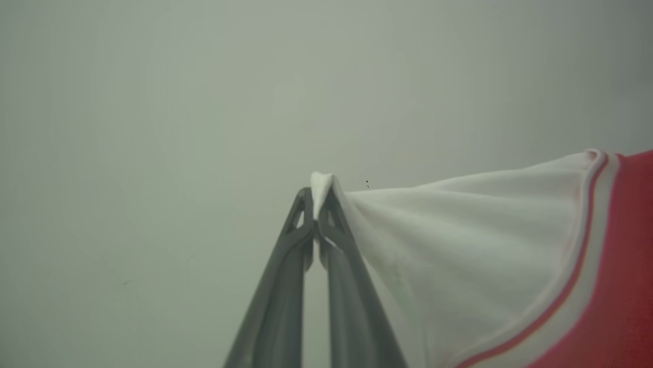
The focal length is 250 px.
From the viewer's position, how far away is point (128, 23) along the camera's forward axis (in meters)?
0.483

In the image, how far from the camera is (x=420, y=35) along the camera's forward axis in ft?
1.798

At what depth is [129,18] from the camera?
48.3cm
